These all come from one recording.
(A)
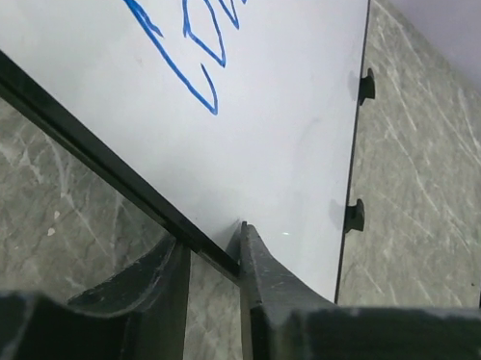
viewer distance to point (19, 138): 22.6 centimeters
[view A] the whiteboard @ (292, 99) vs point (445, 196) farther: point (445, 196)
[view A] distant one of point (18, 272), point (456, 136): point (456, 136)
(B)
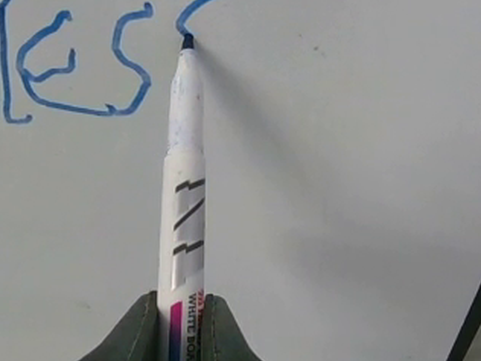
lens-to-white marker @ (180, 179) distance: 13.5 centimeters
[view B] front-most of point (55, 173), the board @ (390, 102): the board @ (390, 102)
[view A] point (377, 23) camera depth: 49.9 centimeters
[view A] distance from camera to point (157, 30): 12.1 centimeters
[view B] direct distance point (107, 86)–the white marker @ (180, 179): 4.7 centimeters
